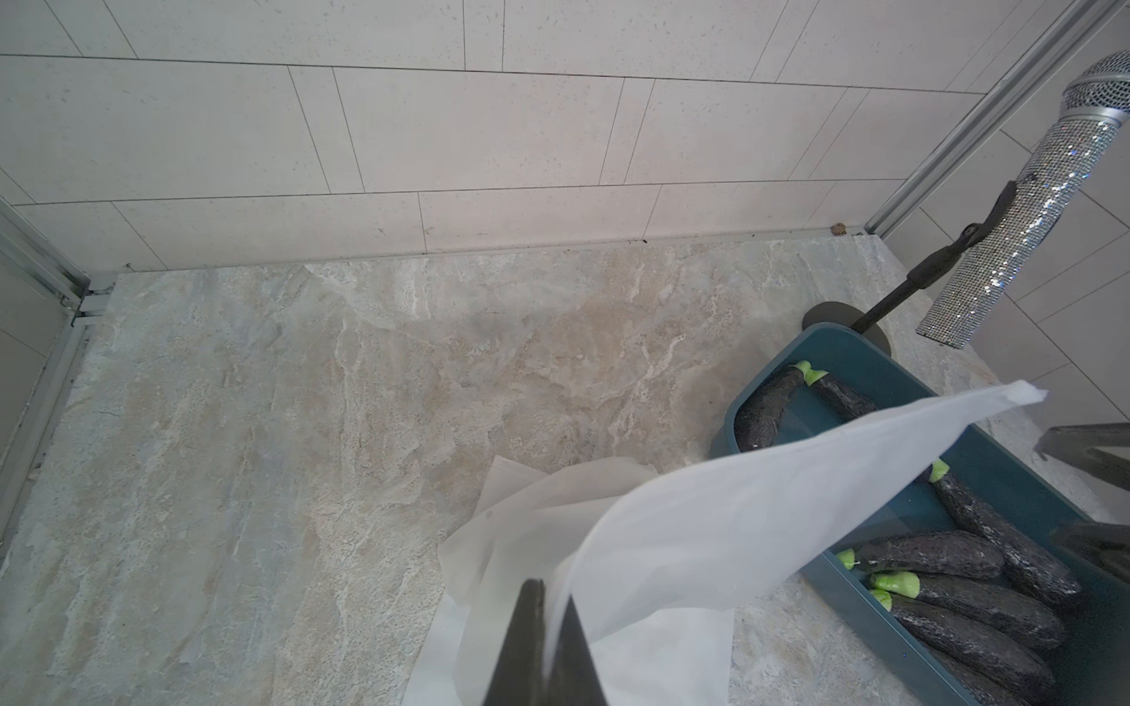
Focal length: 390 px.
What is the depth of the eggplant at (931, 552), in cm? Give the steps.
Real span ~ 13.4 cm
Edges: (858, 548), (1002, 556)
Span in pixels = sqrt((1002 - 858)**2 + (556 - 548)**2) = 144 px
Depth = focal length * real span / span in pixels = 390 * 13.4 / 144 = 36.3 cm
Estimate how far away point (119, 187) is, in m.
0.398
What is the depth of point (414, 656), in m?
0.304
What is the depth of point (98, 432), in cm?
34.8
